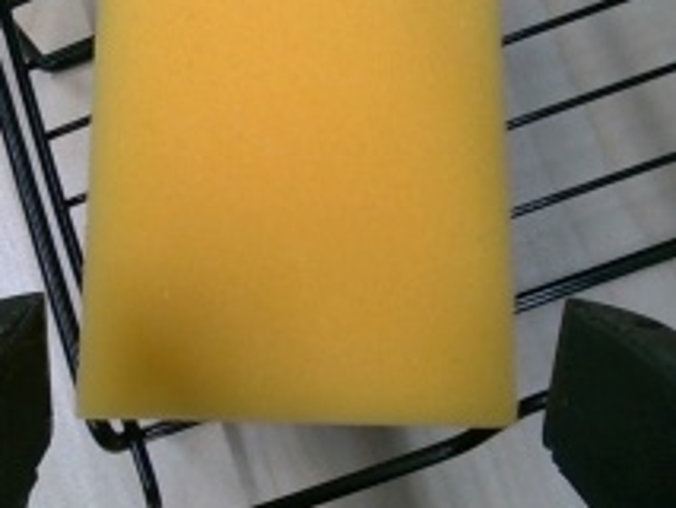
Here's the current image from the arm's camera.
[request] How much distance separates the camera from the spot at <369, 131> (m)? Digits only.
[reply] 0.111
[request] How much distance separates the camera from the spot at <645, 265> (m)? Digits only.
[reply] 0.176
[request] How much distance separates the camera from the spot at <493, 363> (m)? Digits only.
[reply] 0.105
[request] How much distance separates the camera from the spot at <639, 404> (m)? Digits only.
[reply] 0.083
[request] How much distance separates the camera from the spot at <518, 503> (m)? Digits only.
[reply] 0.166
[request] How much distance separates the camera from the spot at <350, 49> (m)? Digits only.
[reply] 0.113
